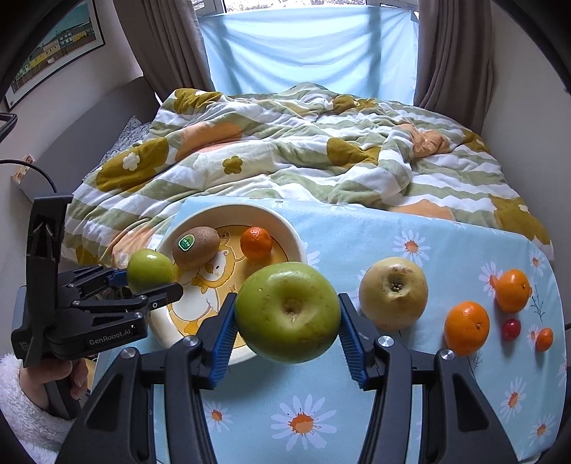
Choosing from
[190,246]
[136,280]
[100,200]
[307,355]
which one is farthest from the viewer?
[100,200]

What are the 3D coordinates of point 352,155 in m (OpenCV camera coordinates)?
(0.196, -0.260, 0.589)

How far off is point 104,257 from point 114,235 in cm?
9.8

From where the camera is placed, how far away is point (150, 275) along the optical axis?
6.73 inches

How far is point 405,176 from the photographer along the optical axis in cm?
52.1

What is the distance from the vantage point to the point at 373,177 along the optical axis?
1.552 feet

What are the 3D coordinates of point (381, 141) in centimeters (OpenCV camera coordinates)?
(33.7, -36.1, 66.2)

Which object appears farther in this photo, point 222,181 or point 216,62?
point 216,62

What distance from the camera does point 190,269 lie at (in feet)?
0.81

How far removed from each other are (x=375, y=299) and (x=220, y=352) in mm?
146

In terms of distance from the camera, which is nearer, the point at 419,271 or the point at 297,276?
the point at 297,276

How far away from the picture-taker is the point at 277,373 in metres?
0.19

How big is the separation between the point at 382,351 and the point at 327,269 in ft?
0.59

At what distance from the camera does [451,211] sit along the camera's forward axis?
1.435 feet

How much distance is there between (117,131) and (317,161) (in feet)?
3.83

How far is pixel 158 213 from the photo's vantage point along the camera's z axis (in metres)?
0.62

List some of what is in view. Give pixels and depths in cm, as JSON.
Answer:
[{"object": "daisy tablecloth", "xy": [357, 421], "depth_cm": 15.2}]

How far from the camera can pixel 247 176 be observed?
0.64m
